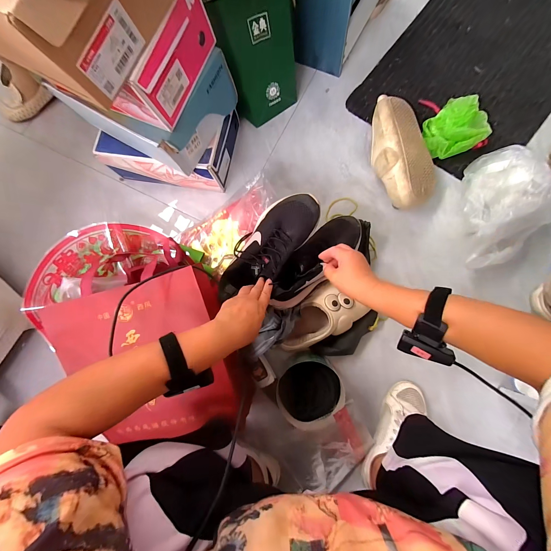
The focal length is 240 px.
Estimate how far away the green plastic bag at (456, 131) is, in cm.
60.8
